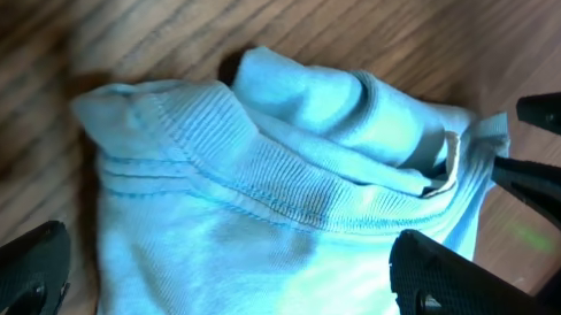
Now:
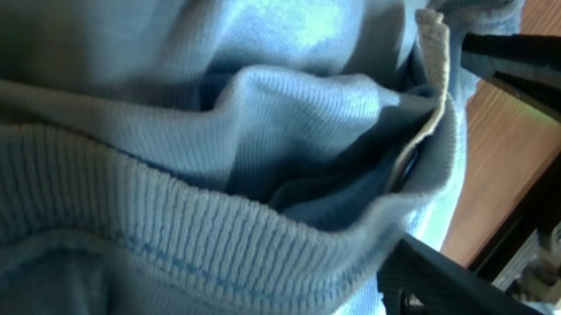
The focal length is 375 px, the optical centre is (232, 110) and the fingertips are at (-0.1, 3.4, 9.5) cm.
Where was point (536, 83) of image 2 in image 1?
[539, 193]
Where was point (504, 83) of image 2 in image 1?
[516, 191]
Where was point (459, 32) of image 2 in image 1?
[490, 155]
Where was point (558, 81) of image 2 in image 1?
[554, 191]
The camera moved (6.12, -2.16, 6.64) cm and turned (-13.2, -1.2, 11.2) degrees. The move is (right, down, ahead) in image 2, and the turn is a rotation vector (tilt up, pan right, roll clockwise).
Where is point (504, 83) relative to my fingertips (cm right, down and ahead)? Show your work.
In image 1: (516, 191)
Lens distortion: small
Corrected for the turn = (516, 191) rotated by (13.2, 1.2, -11.2) degrees = (529, 47)
Parallax in y = 47 − 83 = -36 px
Pixels from centre = 47 − 110 = -63 px
Depth = (focal length × move down − pixels from centre × move ahead) / parallax = (375 × (-2.16) − (-63) × 6.64) / (-36) = (-810 − (-418.32)) / (-36) = -391.68 / (-36) = 10.9 cm
Right of the camera = (x − centre x) × depth / focal length = (504 − 232) × 10.9 / 375 = 7.9 cm
Down from the camera = (y − centre y) × depth / focal length = (83 − 110) × 10.9 / 375 = -0.8 cm
From the fingertips = (right, down, depth) − fingertips = (7.9, -0.8, 10.9) − (-0.1, 3.4, 9.5) = (8.0, -4.2, 1.4) cm
Is that point where the fingertips would close? no
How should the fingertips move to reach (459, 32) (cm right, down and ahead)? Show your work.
In image 1: (490, 155)
Lens distortion: too large to triangulate
Depth by eye ≈ 11.4 cm
Right of the camera = (x − centre x) × depth / focal length = (459 − 232) × 11.4 / 375 = 6.9 cm
Down from the camera = (y − centre y) × depth / focal length = (32 − 110) × 11.4 / 375 = -2.4 cm
From the fingertips = (right, down, depth) − fingertips = (6.9, -2.4, 11.4) − (-0.1, 3.4, 9.5) = (7.0, -5.8, 1.9) cm
Is that point where the fingertips would close? no
